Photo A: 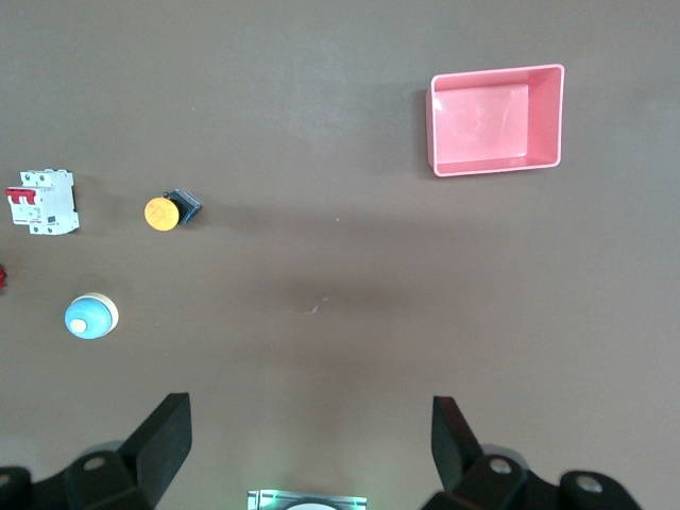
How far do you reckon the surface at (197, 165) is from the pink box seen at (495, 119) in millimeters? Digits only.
387
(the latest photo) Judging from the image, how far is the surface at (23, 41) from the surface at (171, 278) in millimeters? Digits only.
335
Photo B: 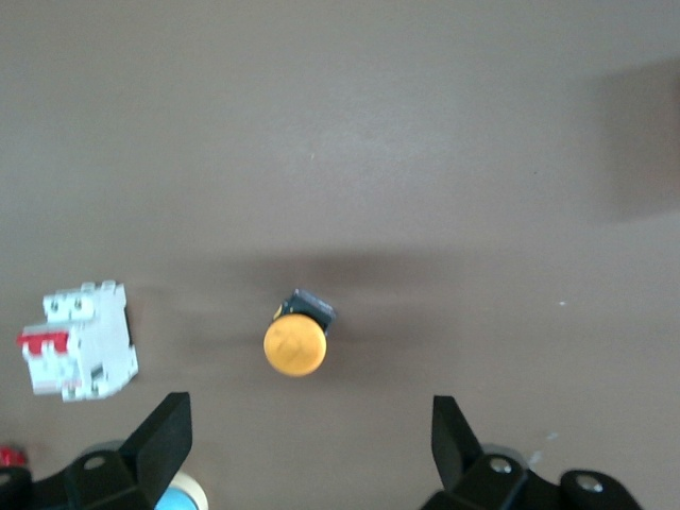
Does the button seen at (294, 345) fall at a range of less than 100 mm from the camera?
no
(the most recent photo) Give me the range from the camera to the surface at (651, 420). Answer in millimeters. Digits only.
338
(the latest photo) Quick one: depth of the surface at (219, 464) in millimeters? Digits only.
352
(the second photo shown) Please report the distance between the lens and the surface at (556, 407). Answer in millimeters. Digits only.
338
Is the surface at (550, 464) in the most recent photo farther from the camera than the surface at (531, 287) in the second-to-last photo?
no
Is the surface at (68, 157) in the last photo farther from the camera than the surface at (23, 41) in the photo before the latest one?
no
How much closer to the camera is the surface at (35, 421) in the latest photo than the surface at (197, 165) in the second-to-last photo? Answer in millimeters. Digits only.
184
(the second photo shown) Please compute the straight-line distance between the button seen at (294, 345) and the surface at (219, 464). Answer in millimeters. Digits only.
174
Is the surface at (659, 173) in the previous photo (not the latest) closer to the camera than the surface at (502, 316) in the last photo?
no
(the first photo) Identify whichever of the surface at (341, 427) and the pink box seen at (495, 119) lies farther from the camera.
surface at (341, 427)
